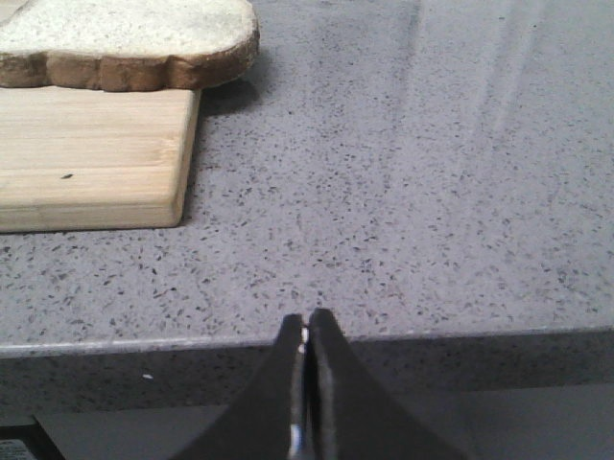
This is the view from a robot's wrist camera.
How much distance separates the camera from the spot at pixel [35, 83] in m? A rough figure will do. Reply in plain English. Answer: The depth is 0.24 metres.
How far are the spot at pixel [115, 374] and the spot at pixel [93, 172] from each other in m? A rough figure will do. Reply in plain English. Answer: roughly 0.08 metres
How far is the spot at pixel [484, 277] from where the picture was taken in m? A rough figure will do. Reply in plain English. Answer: It's about 0.17 metres away.
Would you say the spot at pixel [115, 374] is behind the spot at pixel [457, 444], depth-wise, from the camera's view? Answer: nope
